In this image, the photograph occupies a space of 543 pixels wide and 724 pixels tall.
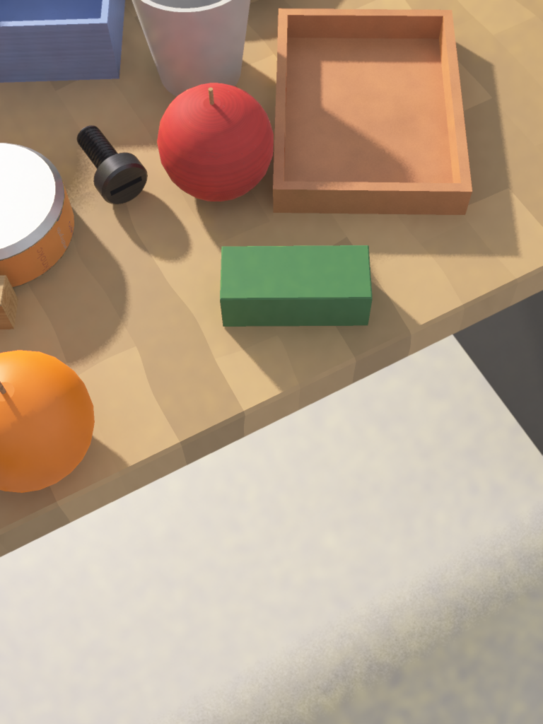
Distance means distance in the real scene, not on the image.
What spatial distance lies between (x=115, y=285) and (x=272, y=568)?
2.515ft

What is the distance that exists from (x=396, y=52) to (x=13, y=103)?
253mm

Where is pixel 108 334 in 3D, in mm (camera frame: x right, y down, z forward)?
(-90, -15, 469)

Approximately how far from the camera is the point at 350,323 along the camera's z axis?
467mm

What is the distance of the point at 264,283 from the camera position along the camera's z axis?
45.0cm

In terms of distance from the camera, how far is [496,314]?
3.900ft

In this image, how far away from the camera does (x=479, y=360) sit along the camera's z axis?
1.301 meters

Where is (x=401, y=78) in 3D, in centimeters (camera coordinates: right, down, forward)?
(8.5, -18.5, 55.6)

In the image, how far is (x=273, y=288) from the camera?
1.471ft

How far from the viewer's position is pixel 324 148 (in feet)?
1.732

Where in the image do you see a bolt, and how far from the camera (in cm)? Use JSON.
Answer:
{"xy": [112, 167], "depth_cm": 48.8}

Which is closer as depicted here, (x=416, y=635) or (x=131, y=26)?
(x=131, y=26)

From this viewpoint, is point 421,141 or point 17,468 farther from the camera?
point 421,141

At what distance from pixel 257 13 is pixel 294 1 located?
29mm

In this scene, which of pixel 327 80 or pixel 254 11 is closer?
pixel 327 80

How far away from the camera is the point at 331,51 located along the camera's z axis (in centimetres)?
56.8

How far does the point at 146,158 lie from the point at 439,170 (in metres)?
0.180

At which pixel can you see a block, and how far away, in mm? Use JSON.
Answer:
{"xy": [295, 285], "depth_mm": 449}

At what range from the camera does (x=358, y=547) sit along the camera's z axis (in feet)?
3.887
